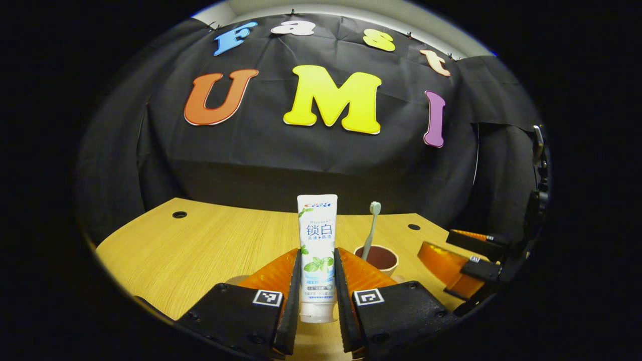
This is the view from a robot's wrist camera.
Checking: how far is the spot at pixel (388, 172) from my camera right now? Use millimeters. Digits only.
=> 572
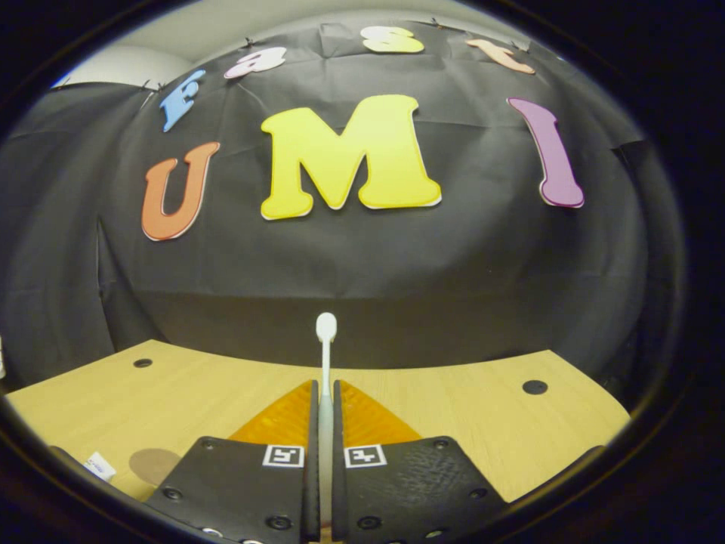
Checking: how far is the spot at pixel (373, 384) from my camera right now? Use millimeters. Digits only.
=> 400
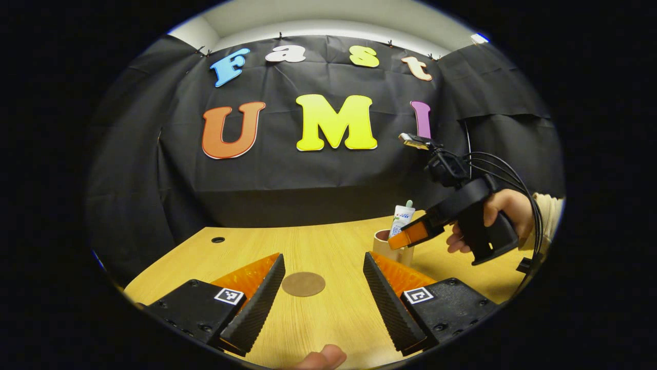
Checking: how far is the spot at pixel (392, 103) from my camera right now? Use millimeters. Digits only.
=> 690
